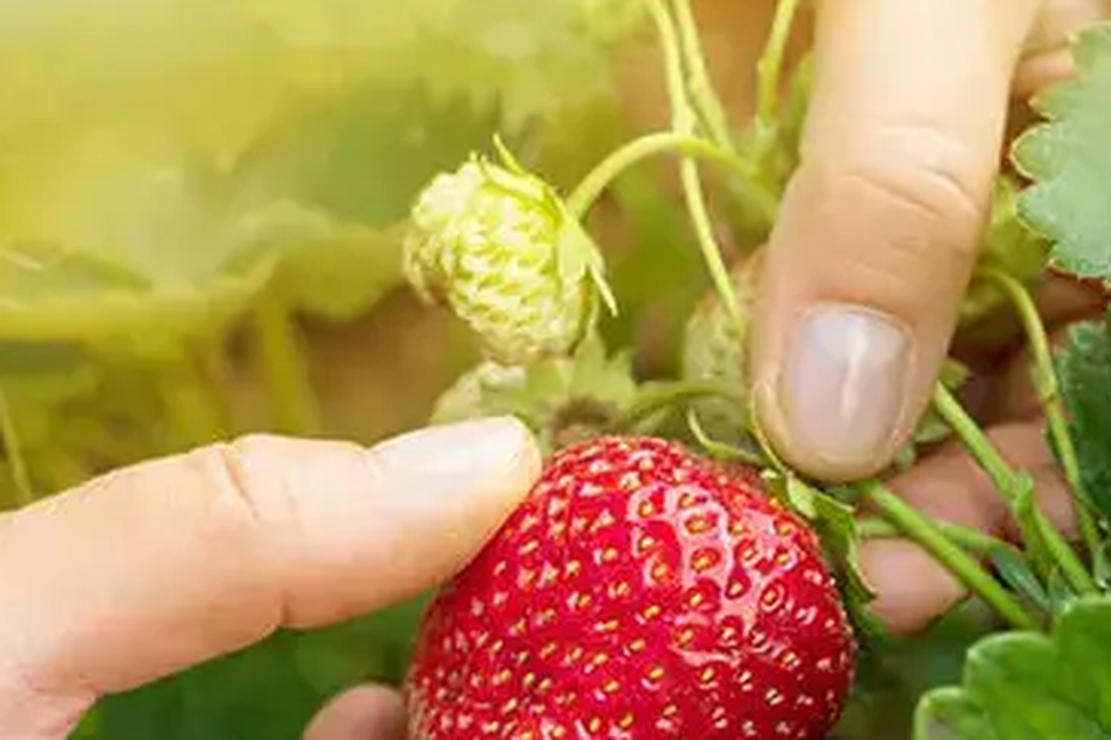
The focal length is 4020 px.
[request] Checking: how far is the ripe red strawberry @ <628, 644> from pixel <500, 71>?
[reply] Estimated: 12.3 cm.
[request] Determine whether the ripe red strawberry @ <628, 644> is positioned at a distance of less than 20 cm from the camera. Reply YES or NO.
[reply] NO
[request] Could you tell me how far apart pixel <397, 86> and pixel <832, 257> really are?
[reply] It's about 9.5 cm.
